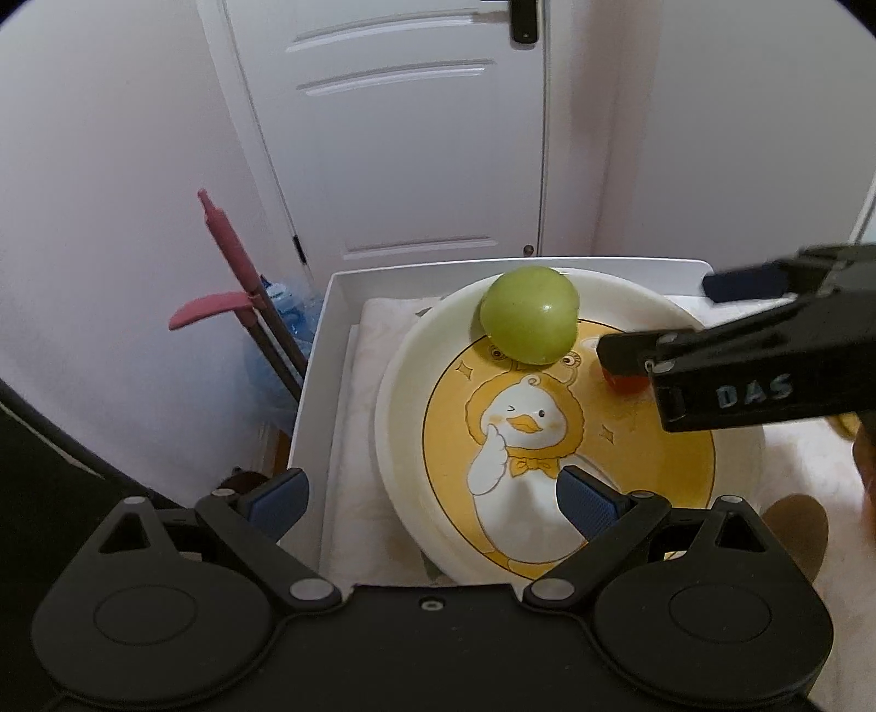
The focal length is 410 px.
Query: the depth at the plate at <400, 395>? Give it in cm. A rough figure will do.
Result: 20
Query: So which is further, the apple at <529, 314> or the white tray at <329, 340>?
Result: white tray
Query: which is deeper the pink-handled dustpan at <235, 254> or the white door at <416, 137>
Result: white door
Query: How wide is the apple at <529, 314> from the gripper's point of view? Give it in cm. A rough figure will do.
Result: 5
